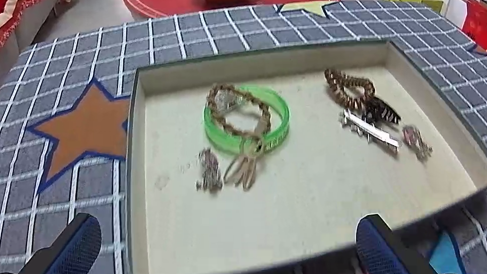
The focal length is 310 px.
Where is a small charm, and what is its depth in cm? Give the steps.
Location: (209, 168)
Edges: (208, 191), (212, 151)
Apparent size = √((212 - 208)² + (191 - 151)²) = 40 px
Actual size ≈ 3.1 cm
Depth = focal length · actual size / apparent size = 310 · 3.1 / 40 = 24.0 cm
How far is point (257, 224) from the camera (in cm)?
20.7
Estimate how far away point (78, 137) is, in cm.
27.7
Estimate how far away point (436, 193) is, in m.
0.213
